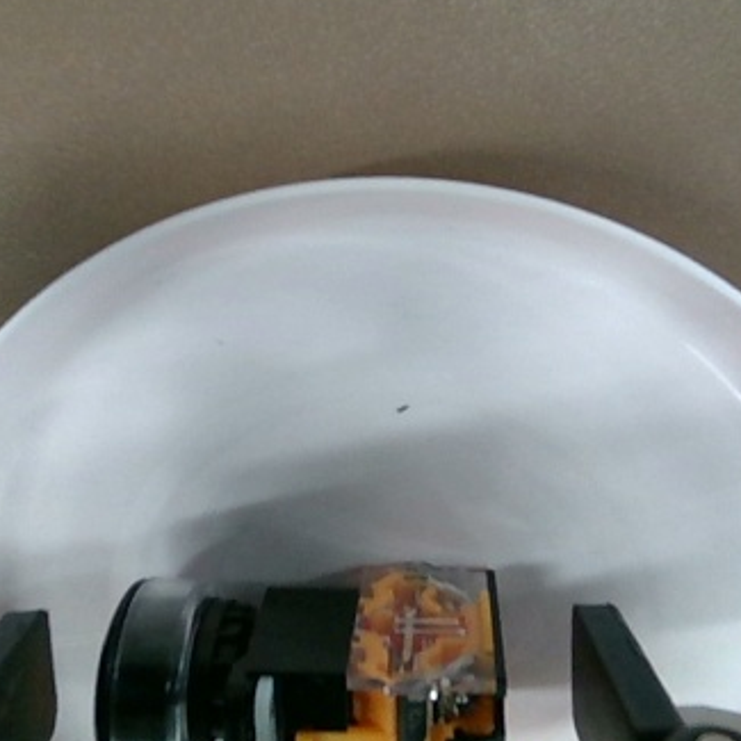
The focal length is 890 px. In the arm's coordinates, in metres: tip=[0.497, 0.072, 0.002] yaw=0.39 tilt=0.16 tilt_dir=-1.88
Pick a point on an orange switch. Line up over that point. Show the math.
Orange switch: at (368, 696)
Going straight down, the gripper lands at: (311, 623)
Error right in the picture ≈ 0.012 m
Error up in the picture ≈ 0.001 m
Picture right, in the arm's axes = (cos(yaw), sin(yaw)) = (cos(0.39), sin(0.39)) = (0.925, 0.380)
Picture up, in the arm's axes = (-sin(yaw), cos(yaw)) = (-0.380, 0.925)
Move = error right × picture right + error up × picture up = 0.012 × (0.925, 0.380) + 0.001 × (-0.380, 0.925) = (0.011, 0.005) m
Target = tip + move = (0.497, 0.072) + (0.011, 0.005) = (0.508, 0.077) m
Length of the move = √(0.011² + 0.005²) = 0.012 m
Already lined up (within 0.02 m)? 0.012 < 0.02, so yes
